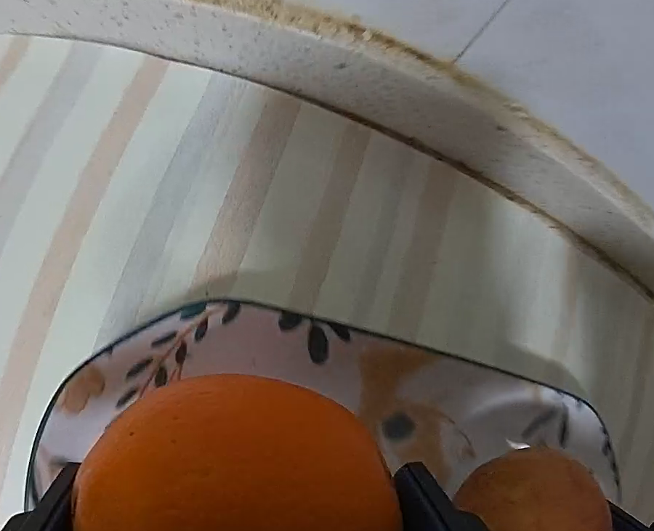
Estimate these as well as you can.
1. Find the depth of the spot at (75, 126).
~6.5 inches.
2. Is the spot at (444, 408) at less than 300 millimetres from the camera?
Yes.
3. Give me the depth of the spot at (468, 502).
~4.8 inches.
